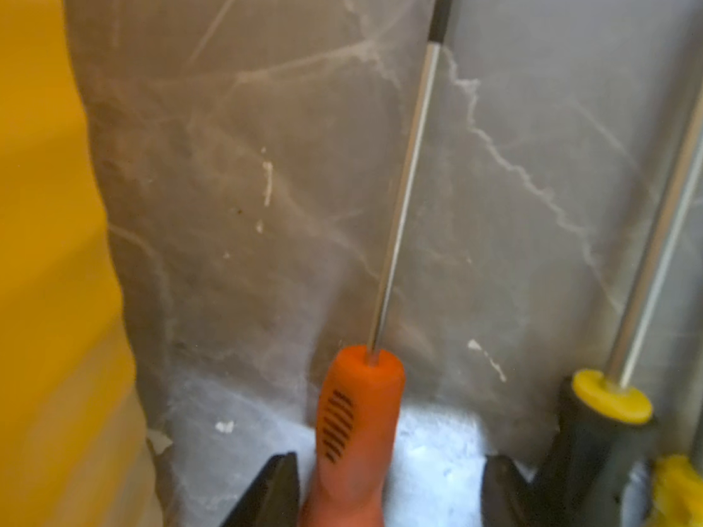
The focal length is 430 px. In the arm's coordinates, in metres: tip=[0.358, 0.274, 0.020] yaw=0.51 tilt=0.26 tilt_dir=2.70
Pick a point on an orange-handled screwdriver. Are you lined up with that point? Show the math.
Orange-handled screwdriver: at (356, 432)
Spot straight below the gripper: (375, 477)
Gap right in the picture ≈ -0.003 m
Gap up in the picture ≈ 0.013 m
Picture right, in the arm's axes = (cos(yaw), sin(yaw)) = (cos(0.51), sin(0.51)) = (0.873, 0.488)
Picture up, in the arm's axes = (-sin(yaw), cos(yaw)) = (-0.488, 0.873)
Move = gap right × picture right + gap up × picture up = -0.003 × (0.873, 0.488) + 0.013 × (-0.488, 0.873) = (-0.009, 0.010) m
New position = tip + move = (0.358, 0.274) + (-0.009, 0.010) = (0.349, 0.284) m
Length of the move = √((-0.009)² + 0.010²) = 0.013 m
Lined up (within 0.02 m)? 0.013 < 0.02, so yes
